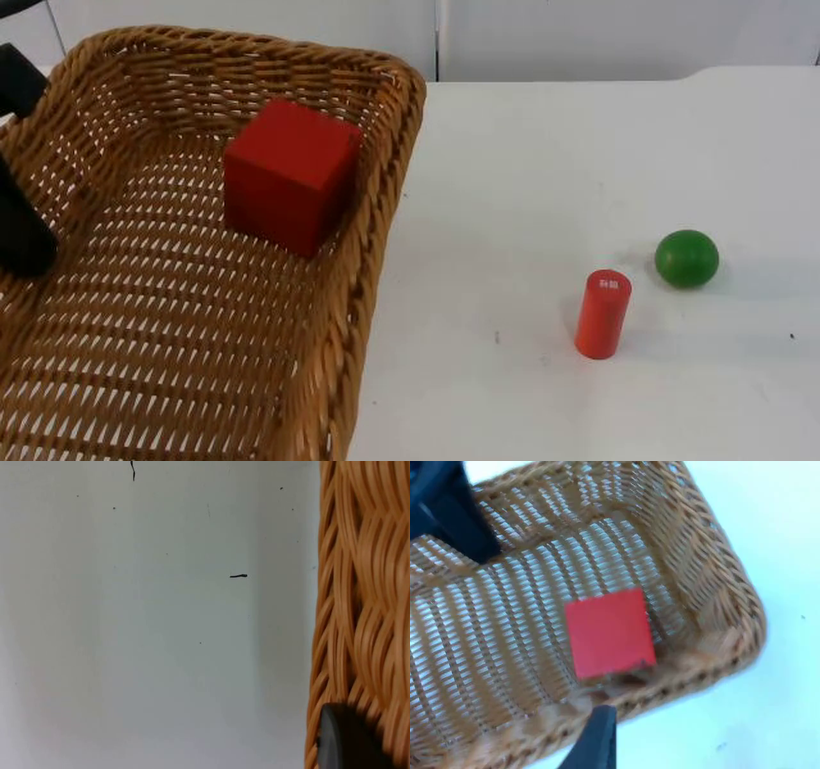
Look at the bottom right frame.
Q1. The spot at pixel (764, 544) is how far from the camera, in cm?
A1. Approximately 47.4 centimetres

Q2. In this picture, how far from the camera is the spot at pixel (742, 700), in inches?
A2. Approximately 16.7 inches

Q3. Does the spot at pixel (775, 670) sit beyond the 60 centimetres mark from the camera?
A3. No

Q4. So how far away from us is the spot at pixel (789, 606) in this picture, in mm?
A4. Approximately 451 millimetres

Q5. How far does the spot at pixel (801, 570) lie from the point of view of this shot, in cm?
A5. Approximately 46.2 centimetres

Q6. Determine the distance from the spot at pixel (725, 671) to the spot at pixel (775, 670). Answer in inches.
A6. Approximately 8.6 inches

